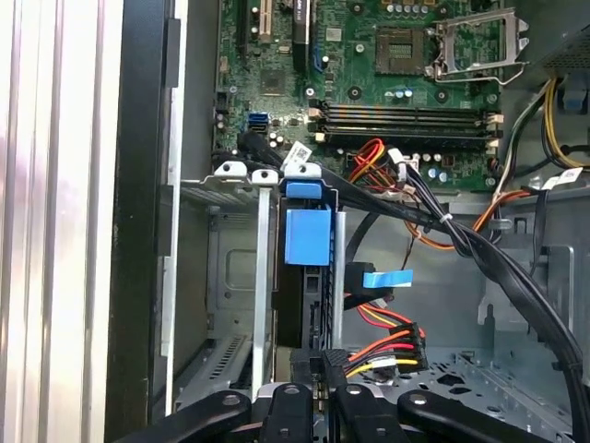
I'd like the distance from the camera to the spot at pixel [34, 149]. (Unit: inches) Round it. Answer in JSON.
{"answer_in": 13}

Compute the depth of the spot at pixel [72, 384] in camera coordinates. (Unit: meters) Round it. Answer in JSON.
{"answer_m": 0.33}

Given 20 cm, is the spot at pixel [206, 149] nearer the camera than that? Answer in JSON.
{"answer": false}

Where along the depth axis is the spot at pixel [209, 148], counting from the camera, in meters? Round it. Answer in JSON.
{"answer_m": 0.30}

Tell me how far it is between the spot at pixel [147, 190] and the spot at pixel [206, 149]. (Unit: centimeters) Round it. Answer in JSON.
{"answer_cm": 14}

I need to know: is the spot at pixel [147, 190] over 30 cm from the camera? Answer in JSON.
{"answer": false}

